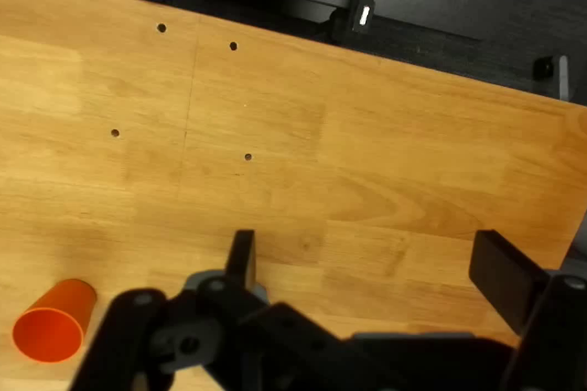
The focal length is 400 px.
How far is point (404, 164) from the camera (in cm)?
54.2
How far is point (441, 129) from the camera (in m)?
0.532
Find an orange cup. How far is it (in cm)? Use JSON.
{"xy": [51, 325], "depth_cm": 51.7}
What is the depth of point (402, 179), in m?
0.550
